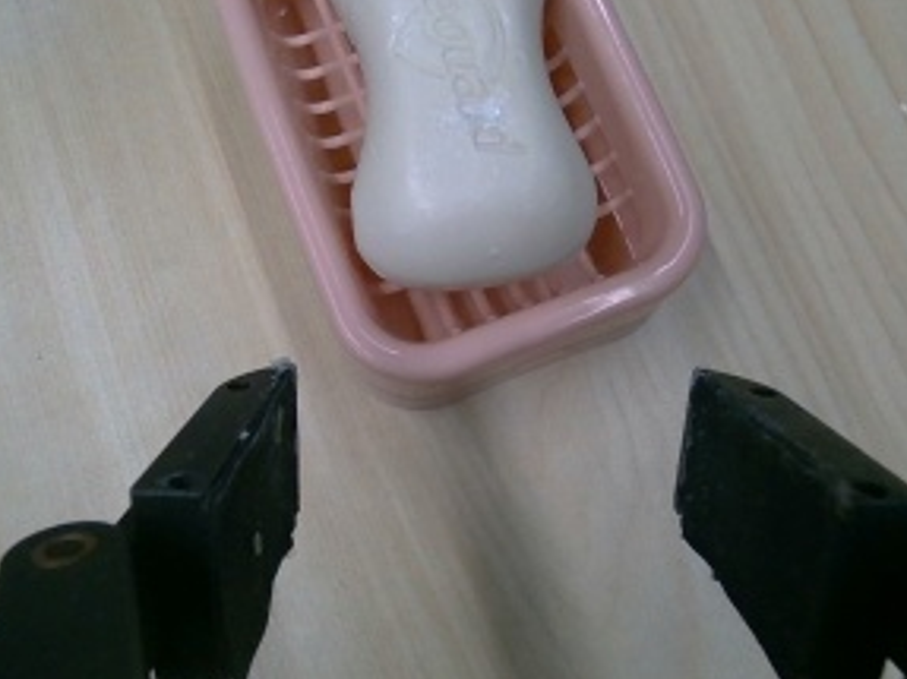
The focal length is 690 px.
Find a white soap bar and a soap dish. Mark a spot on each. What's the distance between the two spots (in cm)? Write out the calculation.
White soap bar: at (472, 184), depth: about 13.2 cm
Soap dish: at (406, 320), depth: about 15.8 cm
Difference across the image: about 2.8 cm
Depth difference = 15.8 - 13.2 = 2.6 cm
Total distance = sqrt(difference across the image^2 + depth difference^2) = sqrt(2.8^2 + 2.6^2) = 3.8 cm
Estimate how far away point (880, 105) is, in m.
0.19
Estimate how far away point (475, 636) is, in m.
0.16
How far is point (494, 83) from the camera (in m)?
0.13
